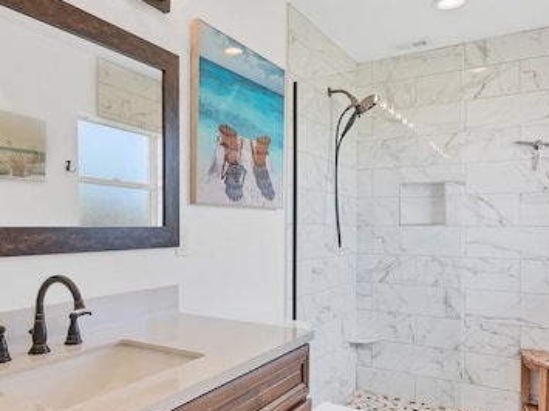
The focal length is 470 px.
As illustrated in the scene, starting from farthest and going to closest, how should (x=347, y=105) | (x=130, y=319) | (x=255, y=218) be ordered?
(x=347, y=105) → (x=255, y=218) → (x=130, y=319)

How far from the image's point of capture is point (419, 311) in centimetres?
336

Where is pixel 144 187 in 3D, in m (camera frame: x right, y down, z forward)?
(-0.46, -0.06, 1.62)

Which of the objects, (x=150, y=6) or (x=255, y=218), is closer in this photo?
(x=150, y=6)

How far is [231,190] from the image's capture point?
2039mm

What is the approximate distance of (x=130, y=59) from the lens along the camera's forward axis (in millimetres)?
1575

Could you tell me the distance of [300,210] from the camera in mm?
2693

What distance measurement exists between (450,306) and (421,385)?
0.61 metres

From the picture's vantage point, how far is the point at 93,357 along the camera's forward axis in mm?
1223

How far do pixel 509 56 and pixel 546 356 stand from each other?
6.27 feet

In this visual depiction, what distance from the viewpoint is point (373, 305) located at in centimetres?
350

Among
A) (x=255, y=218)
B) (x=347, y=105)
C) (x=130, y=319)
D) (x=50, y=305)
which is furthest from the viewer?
(x=347, y=105)

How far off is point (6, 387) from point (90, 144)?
2.44 ft

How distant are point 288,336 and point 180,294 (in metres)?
0.57

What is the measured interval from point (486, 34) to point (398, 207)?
1.26 metres

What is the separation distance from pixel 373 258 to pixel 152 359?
2524 millimetres

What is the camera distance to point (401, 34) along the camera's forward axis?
3163 mm

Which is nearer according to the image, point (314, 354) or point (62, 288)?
point (62, 288)

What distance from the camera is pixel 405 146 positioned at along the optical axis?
11.4 feet

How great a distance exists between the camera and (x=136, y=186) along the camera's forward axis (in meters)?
1.59

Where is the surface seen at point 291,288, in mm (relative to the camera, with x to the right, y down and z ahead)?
(87, 456, 2539)

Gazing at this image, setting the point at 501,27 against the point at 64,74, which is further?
the point at 501,27

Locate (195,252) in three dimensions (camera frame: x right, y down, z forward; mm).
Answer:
(-320, 192, 1848)
